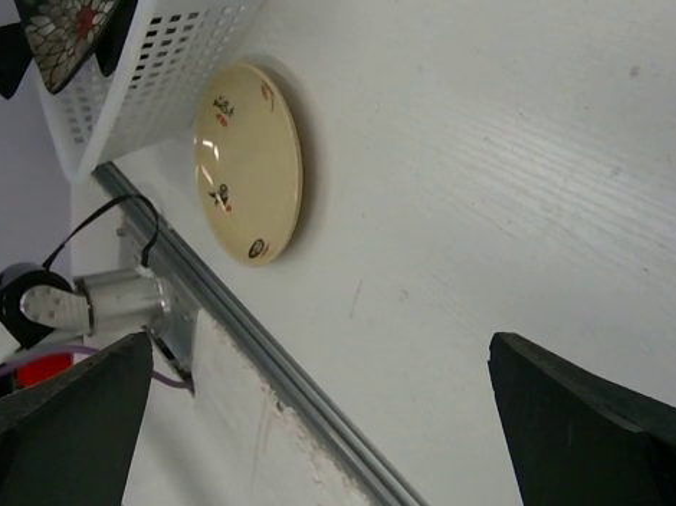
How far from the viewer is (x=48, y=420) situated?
0.092 meters

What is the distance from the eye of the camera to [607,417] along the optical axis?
0.088 meters

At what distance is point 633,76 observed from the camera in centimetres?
22.2

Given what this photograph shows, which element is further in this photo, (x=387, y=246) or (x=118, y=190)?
(x=118, y=190)

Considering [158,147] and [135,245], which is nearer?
[158,147]

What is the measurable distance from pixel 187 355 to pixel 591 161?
1.478 ft

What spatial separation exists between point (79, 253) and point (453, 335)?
2.283 feet

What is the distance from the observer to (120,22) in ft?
1.408

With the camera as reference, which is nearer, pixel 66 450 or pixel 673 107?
pixel 66 450

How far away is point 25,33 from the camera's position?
19.22 inches

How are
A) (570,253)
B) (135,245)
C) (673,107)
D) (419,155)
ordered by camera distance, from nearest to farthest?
(673,107), (570,253), (419,155), (135,245)

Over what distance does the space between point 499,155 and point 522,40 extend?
52 mm

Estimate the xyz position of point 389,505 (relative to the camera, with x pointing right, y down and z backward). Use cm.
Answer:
(3.4, 16.7, -37.3)

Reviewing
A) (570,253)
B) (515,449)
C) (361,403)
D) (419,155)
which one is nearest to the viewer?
(515,449)

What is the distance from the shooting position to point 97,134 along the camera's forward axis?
0.404 metres

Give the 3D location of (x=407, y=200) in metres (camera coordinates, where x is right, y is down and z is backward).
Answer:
(0.039, -0.030, -0.321)

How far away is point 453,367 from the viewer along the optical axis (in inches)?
12.33

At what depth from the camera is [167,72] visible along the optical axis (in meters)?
0.389

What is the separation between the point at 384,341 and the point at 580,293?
13.4 cm

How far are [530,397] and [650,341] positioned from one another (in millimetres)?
139

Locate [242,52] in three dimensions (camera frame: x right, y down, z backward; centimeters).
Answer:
(-7.3, -15.2, -42.7)

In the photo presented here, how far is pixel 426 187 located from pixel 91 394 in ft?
0.759

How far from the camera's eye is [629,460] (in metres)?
0.082
